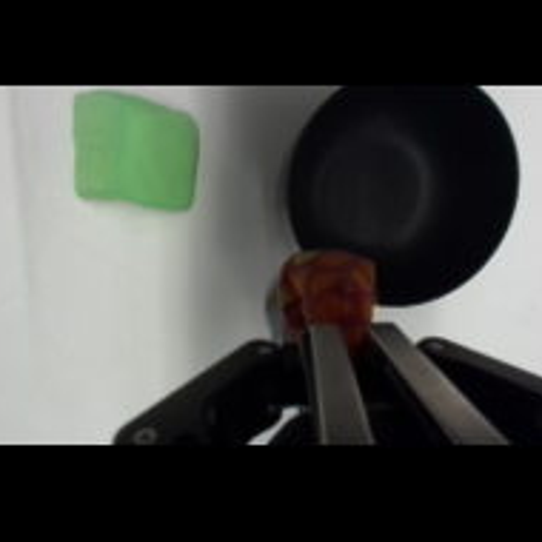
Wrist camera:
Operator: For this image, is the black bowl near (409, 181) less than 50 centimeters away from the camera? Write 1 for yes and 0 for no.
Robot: 1
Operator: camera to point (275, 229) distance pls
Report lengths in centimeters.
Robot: 31.8 centimeters
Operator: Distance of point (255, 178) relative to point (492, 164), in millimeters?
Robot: 186 millimeters
